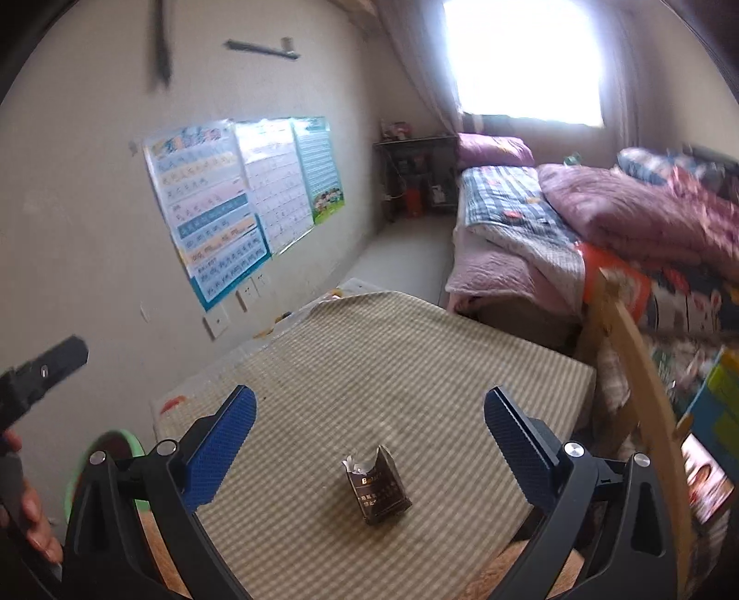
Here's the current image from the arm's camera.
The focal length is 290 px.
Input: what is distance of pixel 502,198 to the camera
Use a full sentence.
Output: The estimated depth of pixel 502,198 from the camera is 0.962 m.
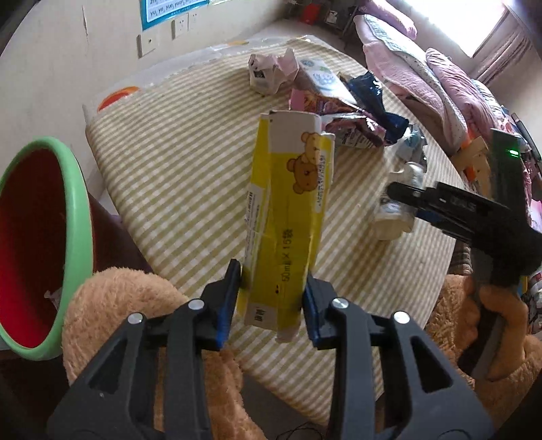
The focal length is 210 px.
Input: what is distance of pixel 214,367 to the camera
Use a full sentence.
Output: The estimated depth of pixel 214,367 from the camera is 0.108 m.
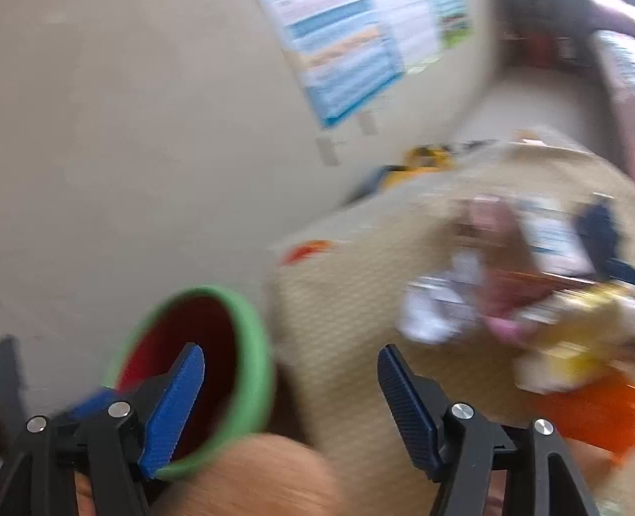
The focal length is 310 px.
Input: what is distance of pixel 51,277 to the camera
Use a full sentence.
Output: The estimated depth of pixel 51,277 from the camera is 0.396 m.
